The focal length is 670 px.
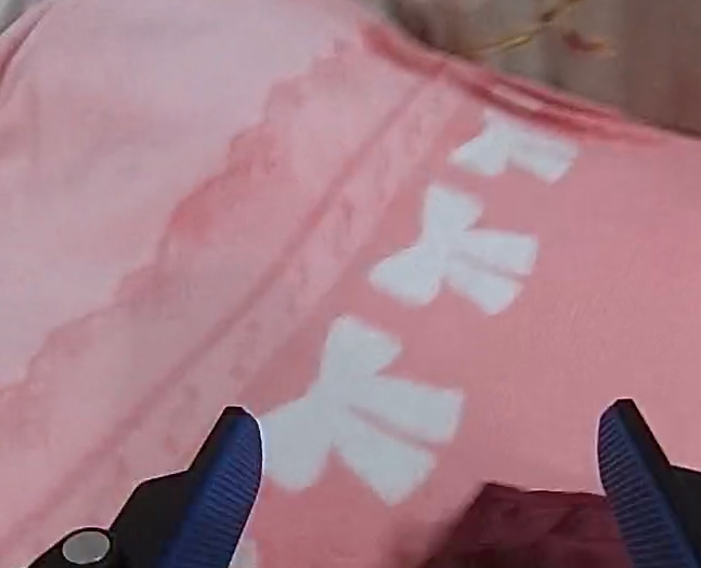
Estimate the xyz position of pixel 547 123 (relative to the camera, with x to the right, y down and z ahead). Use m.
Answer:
(0.176, -0.144, 0.567)

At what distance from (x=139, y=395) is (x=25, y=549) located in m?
0.105

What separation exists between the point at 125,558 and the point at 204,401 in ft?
0.849

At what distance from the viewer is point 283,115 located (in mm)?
464

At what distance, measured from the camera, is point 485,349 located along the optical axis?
1.257 feet

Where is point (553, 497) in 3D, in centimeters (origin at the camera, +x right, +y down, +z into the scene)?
(8.7, 9.5, 27.3)

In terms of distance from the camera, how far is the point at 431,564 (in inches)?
9.93

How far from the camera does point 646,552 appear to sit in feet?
0.285

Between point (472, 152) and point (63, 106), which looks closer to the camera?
point (63, 106)

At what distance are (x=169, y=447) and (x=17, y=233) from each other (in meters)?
0.199

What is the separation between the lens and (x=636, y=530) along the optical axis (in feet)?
0.302

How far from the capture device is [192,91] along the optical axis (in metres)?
0.462

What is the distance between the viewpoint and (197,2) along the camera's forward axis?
0.521m

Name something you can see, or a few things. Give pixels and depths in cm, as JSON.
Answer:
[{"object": "pink blanket", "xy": [644, 292], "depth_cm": 42.1}]

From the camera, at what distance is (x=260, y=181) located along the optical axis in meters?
0.440

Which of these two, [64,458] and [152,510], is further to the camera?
[64,458]

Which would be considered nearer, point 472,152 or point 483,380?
point 483,380

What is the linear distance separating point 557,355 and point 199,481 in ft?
1.059
